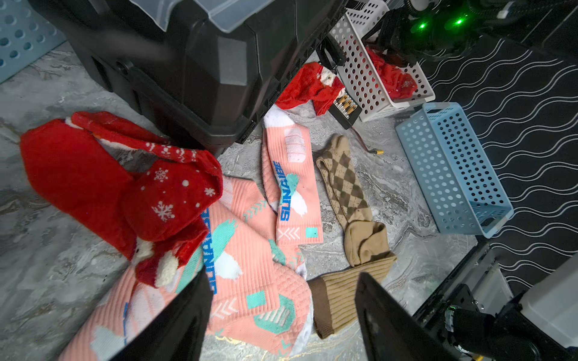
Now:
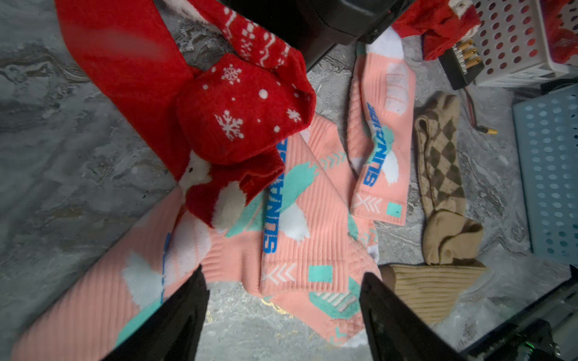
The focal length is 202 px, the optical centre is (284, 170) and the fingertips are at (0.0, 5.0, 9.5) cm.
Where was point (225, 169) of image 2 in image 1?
[163, 243]
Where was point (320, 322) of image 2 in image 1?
[268, 340]
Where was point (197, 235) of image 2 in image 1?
[150, 298]
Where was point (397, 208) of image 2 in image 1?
[314, 231]
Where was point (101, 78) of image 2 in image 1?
[61, 201]
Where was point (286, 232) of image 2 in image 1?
[222, 275]
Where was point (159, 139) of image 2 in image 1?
[111, 232]
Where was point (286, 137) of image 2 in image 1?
[206, 208]
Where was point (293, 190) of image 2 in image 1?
[221, 242]
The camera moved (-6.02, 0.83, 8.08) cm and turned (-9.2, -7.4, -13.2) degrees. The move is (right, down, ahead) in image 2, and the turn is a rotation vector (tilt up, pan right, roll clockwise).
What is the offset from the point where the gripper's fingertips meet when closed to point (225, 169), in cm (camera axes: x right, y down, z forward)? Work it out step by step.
Same point in image 1: (163, 243)
Lens distortion: small
Corrected for the turn = (163, 243) rotated by (9.2, 7.4, 13.2) degrees = (191, 181)
Shift in x = 191 - 225 = -34 px
Pixels from centre = 191 - 284 = -93 px
Depth = (focal length * move right - pixels from centre * move ahead) / shift = (202 * (-6.02) - (-93) * 8.08) / (-34) = (-1216.04 - (-751.44)) / (-34) = -464.6 / (-34) = 13.7 cm
Right of the camera = (x - centre x) * depth / focal length = (225 - 284) * 13.7 / 202 = -4.0 cm
Down from the camera = (y - centre y) * depth / focal length = (169 - 170) * 13.7 / 202 = -0.1 cm
Offset = (right, down, depth) - fingertips = (-4.0, -0.1, 13.7) - (0.0, 5.0, 9.5) = (-4.0, -5.1, 4.2) cm
Would closing now pinch that exact spot? no
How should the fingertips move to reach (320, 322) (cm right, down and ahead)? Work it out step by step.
Same point in image 1: (268, 340)
Lens distortion: small
Corrected for the turn = (268, 340) rotated by (9.2, 7.4, 13.2) degrees = (264, 285)
Shift in x = 264 - 320 = -56 px
Pixels from centre = 264 - 284 = -20 px
Depth = (focal length * move right - pixels from centre * move ahead) / shift = (202 * (-6.02) - (-20) * 8.08) / (-56) = (-1216.04 - (-161.6)) / (-56) = -1054.44 / (-56) = 18.8 cm
Right of the camera ≈ 3.4 cm
Down from the camera ≈ 13.2 cm
Offset = (right, down, depth) - fingertips = (3.4, 13.2, 18.8) - (0.0, 5.0, 9.5) = (3.4, 8.2, 9.3) cm
Would closing now pinch that exact spot? no
